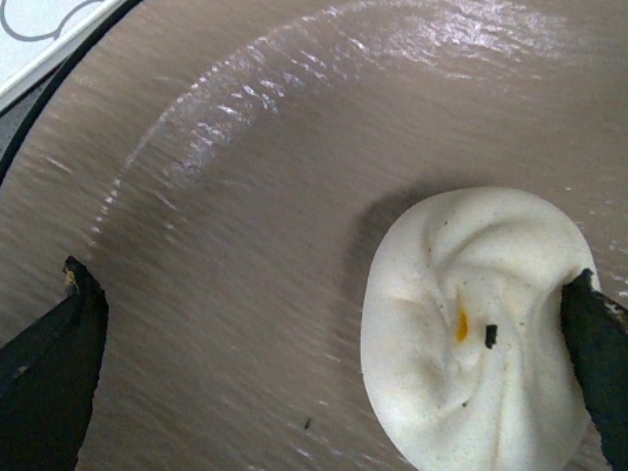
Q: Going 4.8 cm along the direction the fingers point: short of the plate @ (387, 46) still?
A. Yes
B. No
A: A
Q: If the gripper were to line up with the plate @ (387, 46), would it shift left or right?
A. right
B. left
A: A
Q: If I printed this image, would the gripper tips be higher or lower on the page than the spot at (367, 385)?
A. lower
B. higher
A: B
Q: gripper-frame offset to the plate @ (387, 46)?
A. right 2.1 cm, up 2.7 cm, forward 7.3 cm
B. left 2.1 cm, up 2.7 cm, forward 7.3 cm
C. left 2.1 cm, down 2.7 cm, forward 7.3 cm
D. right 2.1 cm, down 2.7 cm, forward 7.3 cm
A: A
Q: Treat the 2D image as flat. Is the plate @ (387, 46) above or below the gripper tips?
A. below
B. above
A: B
